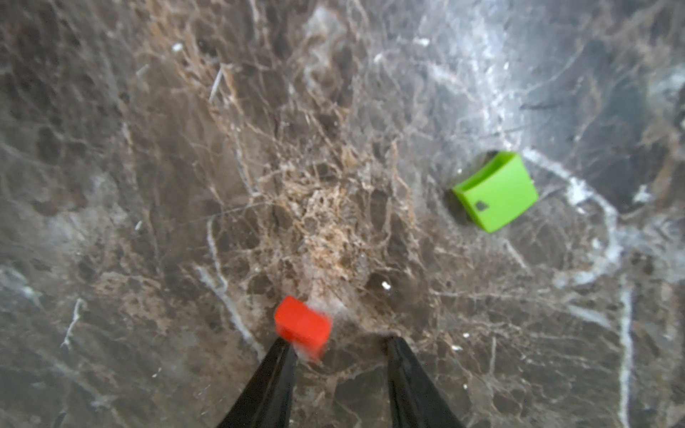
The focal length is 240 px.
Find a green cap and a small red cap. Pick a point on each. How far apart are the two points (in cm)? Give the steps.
Green cap: at (498, 193), depth ≈ 7.2 cm
Small red cap: at (303, 326), depth ≈ 8.7 cm
Offset across the image ≈ 7.5 cm
Depth offset = 8.7 − 7.2 = 1.5 cm
Total distance = √(offset across the image² + depth offset²) = √(7.5² + 1.5²) = 7.6 cm
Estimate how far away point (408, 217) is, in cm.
8.3
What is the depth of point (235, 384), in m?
0.102
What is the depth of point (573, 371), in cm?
10.0
